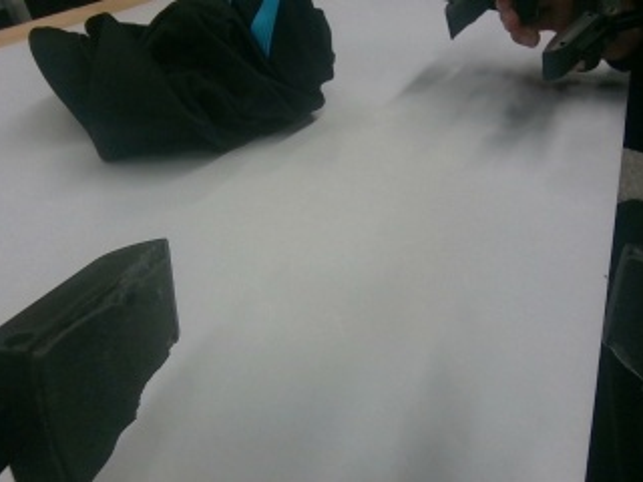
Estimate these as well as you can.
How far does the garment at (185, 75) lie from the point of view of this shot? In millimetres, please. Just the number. 255
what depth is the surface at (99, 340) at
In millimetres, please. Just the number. 69
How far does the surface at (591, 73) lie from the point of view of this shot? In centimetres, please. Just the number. 40.1
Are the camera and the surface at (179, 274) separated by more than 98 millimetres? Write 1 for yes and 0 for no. 1
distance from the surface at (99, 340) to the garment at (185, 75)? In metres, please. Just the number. 0.220
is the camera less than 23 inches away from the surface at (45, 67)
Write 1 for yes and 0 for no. 1
